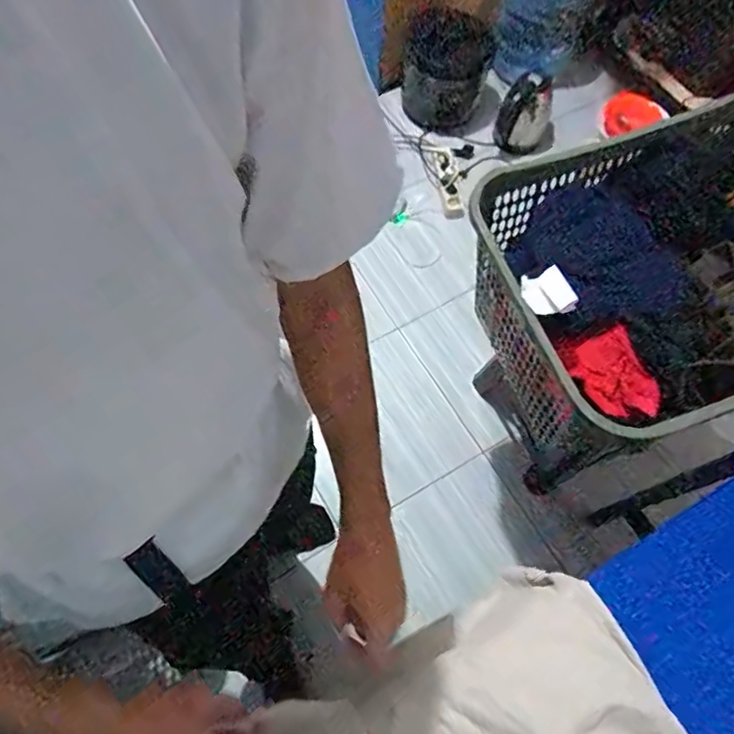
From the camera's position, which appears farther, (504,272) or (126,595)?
(504,272)

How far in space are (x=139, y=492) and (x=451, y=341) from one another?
1180 mm

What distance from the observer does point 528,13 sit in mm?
1830

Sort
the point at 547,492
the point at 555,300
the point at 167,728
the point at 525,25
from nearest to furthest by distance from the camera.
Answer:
1. the point at 167,728
2. the point at 555,300
3. the point at 547,492
4. the point at 525,25

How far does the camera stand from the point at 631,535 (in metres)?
1.170

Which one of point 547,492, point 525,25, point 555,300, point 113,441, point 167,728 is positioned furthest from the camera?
point 525,25

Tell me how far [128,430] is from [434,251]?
1.291 metres

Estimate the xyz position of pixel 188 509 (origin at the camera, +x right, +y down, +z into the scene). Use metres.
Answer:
(-0.141, 0.113, 0.443)

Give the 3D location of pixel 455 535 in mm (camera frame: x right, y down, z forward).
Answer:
(210, 400, 1327)

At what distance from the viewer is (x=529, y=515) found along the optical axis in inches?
51.24

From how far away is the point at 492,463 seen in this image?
138.1cm

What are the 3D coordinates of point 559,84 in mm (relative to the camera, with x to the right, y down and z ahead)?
(620, -910, 1807)

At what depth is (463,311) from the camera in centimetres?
151.9

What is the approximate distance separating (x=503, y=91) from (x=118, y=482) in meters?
1.747

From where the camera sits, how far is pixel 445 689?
1.657ft

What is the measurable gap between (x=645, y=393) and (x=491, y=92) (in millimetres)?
1346

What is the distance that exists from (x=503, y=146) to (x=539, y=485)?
1060mm

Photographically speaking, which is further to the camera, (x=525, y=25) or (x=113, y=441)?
(x=525, y=25)

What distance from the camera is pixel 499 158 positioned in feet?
5.723

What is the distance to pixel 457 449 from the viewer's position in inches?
55.92

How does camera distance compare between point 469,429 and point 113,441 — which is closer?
point 113,441

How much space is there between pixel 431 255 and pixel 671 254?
0.819m

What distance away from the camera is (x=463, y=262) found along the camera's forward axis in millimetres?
1558
